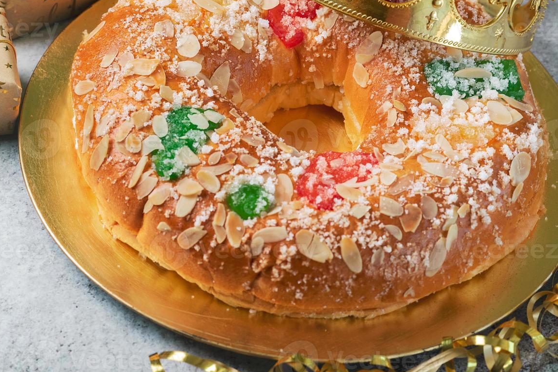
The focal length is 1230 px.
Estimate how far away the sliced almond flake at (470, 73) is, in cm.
71.5
